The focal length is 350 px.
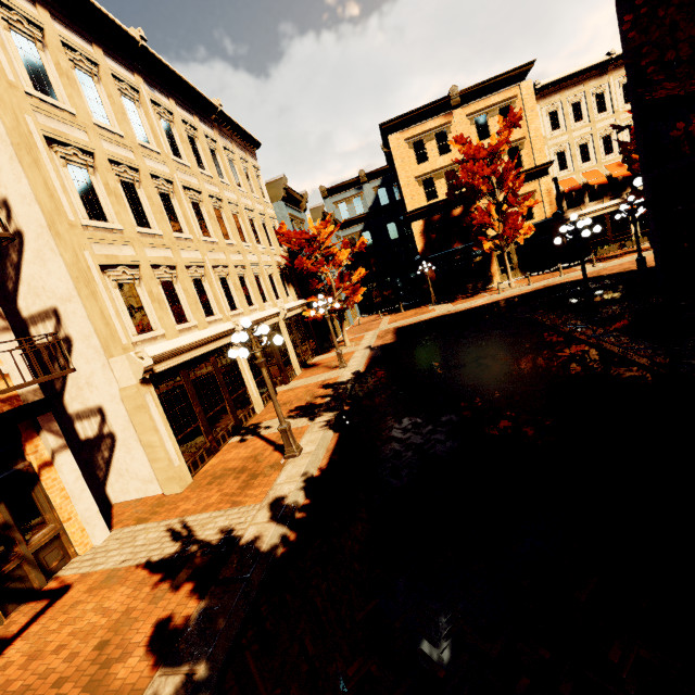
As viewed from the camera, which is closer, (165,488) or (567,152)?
(165,488)

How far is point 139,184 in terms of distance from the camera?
10.8 meters

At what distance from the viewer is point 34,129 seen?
768 cm

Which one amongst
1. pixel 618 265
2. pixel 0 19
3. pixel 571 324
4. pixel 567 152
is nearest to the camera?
pixel 0 19

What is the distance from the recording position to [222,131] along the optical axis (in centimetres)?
1730

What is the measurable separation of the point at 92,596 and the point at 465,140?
26748 mm

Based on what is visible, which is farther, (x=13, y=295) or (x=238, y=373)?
(x=238, y=373)

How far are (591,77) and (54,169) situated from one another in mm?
34028

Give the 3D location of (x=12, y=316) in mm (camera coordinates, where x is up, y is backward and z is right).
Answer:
(781, -8766, -8451)

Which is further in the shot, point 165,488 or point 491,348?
point 491,348

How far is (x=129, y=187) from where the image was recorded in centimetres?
1033

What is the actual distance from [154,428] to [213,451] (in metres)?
2.44

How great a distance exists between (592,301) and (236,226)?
14.9m

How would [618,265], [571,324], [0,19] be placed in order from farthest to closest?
[618,265] → [571,324] → [0,19]

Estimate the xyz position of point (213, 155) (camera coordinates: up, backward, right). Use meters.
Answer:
(8.90, -16.14, -6.23)

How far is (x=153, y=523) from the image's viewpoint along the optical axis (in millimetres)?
7738

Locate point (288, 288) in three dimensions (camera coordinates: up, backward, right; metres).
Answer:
(3.59, -21.08, -3.59)

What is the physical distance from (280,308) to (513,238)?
1756 cm

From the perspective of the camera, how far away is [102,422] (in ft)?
29.7

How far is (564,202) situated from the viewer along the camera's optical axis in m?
27.7

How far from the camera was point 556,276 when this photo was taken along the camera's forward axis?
24062 mm

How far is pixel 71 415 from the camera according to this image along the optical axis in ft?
30.1

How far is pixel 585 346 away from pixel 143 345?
12.6m
